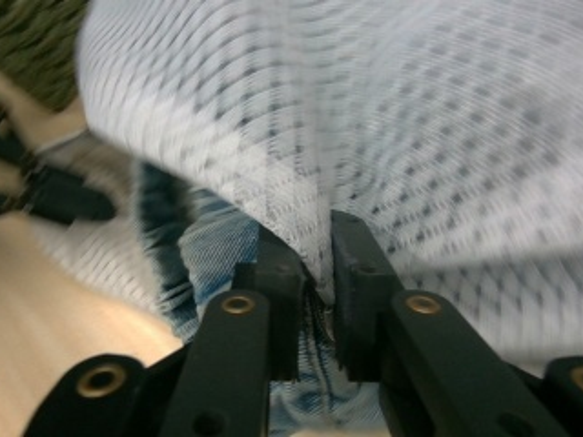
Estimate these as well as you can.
Find the distance between the surface at (42, 162) and the camera. Answer in inches. Answer: approximately 6.8 inches
Tell me if the surface at (306, 252) is beyond 2 inches from the camera. Answer: yes
Depth estimate for the surface at (270, 30), please. Answer in inches. Answer: approximately 3.7 inches
please estimate depth for the surface at (285, 317)
Answer in inches. Answer: approximately 3.1 inches
